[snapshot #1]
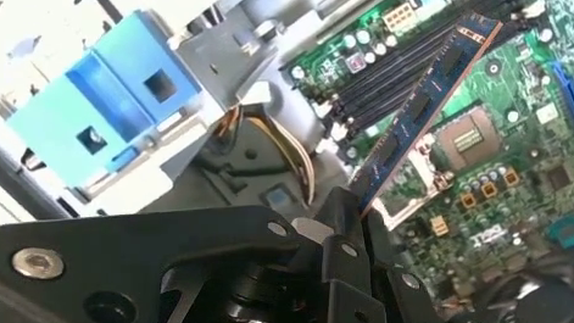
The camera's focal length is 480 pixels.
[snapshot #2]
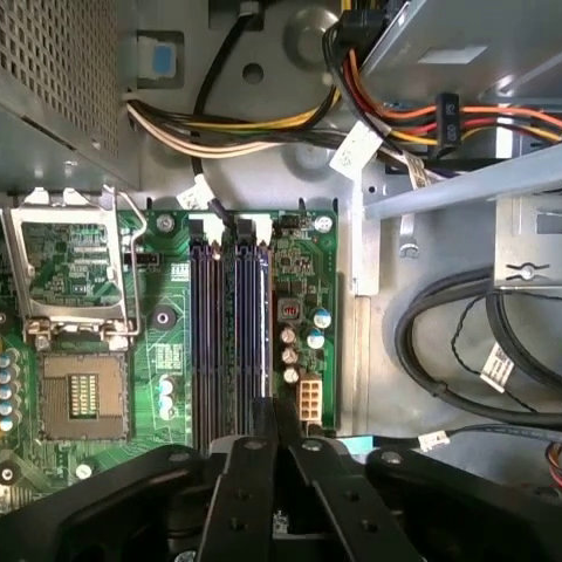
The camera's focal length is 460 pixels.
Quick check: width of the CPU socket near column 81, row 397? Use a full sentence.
The estimated width of the CPU socket near column 81, row 397 is 3.9 centimeters.

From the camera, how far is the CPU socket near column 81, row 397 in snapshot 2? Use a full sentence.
Relative to the camera, the CPU socket near column 81, row 397 in snapshot 2 sits at a depth of 21.7 centimeters.

